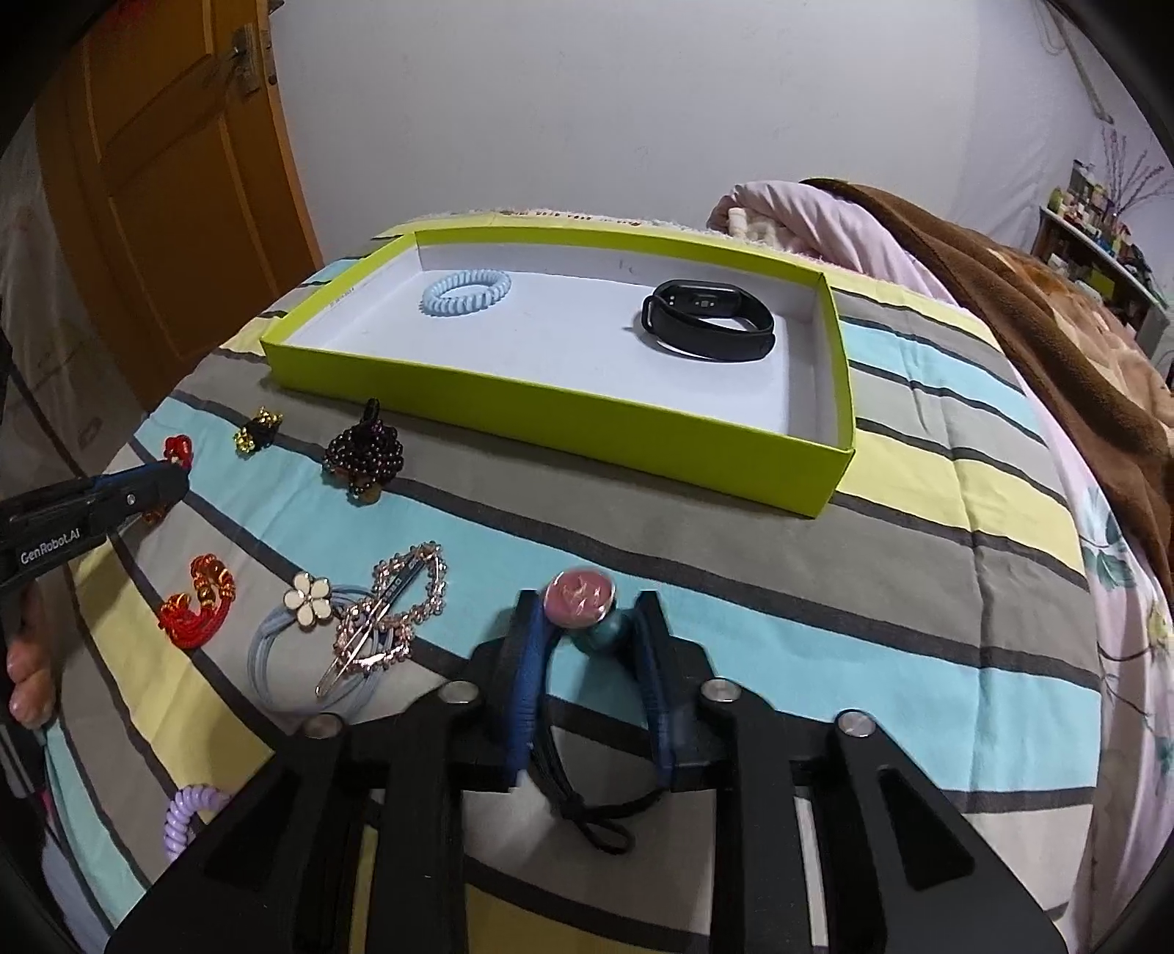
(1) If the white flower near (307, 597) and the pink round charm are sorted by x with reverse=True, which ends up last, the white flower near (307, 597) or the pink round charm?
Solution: The white flower
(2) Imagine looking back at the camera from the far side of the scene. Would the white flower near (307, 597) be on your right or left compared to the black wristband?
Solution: Right
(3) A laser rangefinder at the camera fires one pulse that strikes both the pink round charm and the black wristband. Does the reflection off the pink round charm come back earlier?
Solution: Yes
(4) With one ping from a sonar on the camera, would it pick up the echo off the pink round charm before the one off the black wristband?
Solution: Yes
